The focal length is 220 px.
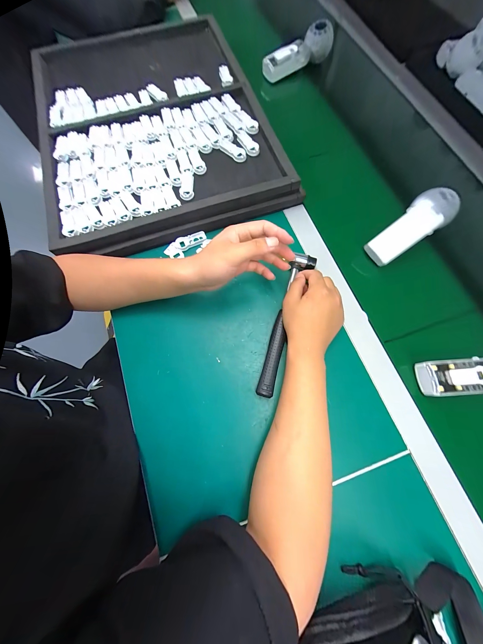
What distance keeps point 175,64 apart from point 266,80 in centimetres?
22.1

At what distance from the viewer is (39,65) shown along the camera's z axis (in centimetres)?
47.5

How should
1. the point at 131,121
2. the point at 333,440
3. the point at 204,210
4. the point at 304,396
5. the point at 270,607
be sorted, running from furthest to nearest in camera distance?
the point at 131,121 → the point at 204,210 → the point at 333,440 → the point at 304,396 → the point at 270,607

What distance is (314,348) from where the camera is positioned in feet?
0.932

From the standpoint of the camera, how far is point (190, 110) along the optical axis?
1.414 ft

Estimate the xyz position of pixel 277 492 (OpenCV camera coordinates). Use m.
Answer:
(0.040, 0.186, 0.236)

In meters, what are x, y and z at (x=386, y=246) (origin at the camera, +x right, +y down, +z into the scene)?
(0.238, -0.125, 0.355)

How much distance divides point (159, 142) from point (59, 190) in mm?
202

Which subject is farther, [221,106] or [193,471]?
[221,106]

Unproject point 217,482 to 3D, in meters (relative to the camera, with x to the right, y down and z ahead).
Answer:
(-0.032, 0.214, 0.287)

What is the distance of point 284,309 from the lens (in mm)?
318

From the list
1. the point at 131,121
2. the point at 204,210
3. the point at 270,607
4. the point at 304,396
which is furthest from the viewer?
the point at 131,121

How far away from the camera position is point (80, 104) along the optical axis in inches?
17.01

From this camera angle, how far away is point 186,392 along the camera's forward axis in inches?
13.12

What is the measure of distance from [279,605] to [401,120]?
912 mm

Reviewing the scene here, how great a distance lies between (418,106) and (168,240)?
0.684m

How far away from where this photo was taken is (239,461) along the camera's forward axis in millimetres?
296

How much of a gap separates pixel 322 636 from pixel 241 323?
0.331m

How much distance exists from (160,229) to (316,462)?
40.7cm

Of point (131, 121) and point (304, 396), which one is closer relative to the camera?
point (304, 396)

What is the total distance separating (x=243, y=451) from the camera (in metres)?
0.300

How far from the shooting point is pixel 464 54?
442mm

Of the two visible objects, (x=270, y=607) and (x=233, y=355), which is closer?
(x=270, y=607)
